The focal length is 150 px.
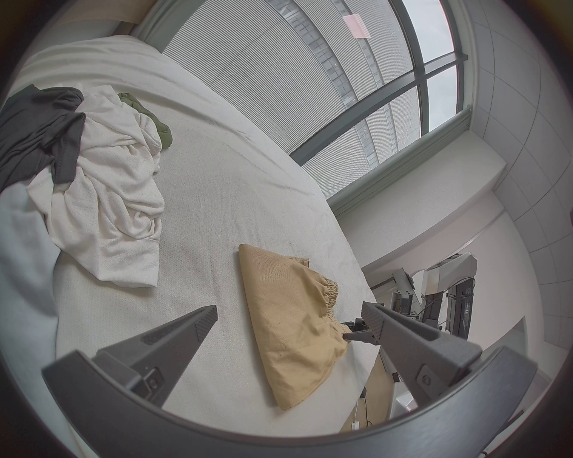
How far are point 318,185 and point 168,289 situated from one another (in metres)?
1.592

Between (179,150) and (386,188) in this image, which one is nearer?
(179,150)

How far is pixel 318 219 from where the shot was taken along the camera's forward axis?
2.573 feet

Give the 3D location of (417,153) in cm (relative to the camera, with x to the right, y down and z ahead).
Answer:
(161.4, -93.1, 141.8)

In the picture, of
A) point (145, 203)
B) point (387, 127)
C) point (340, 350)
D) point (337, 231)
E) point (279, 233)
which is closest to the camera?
point (145, 203)

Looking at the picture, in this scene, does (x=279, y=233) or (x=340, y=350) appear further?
(x=279, y=233)

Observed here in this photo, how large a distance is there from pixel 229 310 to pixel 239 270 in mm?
67

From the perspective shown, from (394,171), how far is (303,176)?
133.7 cm

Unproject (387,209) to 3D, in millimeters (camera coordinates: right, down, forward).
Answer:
(1304, -262, 1765)

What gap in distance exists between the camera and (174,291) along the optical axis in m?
0.144

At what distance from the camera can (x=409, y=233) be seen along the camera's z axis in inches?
61.57

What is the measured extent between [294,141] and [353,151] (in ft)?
2.040

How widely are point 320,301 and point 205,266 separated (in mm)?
240

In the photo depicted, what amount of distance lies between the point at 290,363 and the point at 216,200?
289 mm

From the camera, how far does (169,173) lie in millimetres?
212

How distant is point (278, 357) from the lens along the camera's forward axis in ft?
0.527

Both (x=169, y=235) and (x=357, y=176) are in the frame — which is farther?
(x=357, y=176)

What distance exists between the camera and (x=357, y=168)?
1.600m

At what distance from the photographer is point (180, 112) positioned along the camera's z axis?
298mm

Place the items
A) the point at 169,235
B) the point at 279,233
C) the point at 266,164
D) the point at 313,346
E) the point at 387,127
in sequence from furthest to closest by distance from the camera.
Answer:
1. the point at 387,127
2. the point at 266,164
3. the point at 279,233
4. the point at 313,346
5. the point at 169,235

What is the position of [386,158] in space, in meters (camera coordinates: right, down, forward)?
(1.205, -0.848, 1.555)

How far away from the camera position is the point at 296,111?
1.054 m

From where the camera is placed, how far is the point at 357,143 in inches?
52.41
